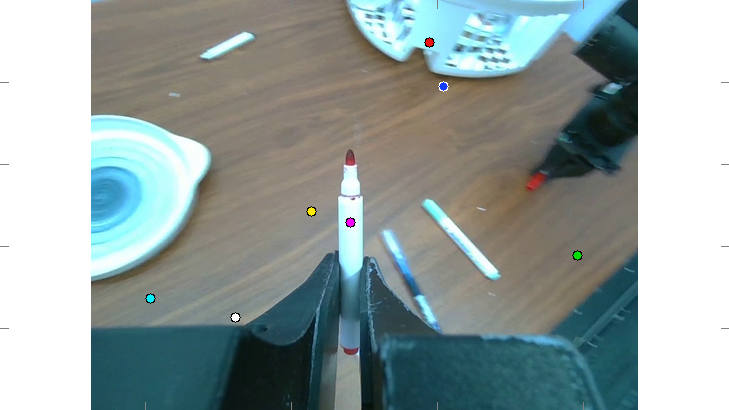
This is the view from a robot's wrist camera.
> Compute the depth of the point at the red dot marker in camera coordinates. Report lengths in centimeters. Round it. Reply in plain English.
Roughly 47cm.
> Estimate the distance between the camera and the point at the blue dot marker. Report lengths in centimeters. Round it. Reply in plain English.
Around 52cm.
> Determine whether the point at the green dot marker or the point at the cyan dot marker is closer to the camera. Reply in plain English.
It's the point at the cyan dot marker.
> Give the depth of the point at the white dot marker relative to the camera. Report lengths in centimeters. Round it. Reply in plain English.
Estimated at 33cm.
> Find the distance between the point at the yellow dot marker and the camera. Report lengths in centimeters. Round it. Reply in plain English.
Maybe 39cm.
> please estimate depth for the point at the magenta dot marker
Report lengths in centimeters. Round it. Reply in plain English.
Somewhere near 12cm.
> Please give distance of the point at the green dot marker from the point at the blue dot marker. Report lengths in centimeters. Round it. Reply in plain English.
About 31cm, straight-line.
